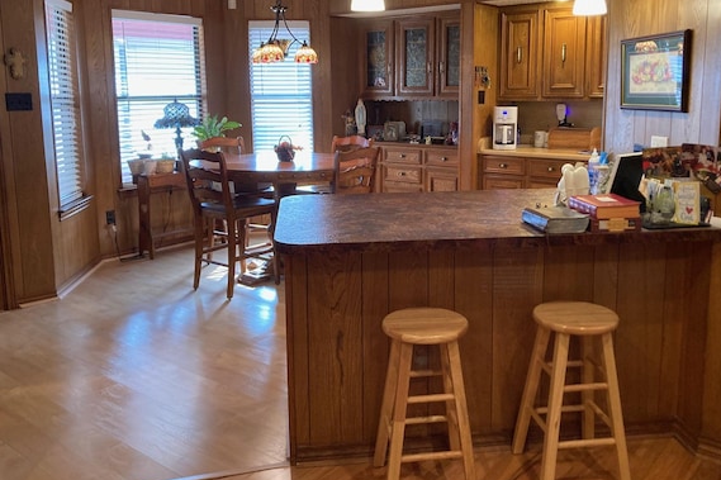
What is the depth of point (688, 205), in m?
2.285
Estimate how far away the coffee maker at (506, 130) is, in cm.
541.0
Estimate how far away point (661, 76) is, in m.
2.590
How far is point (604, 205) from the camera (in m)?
2.258
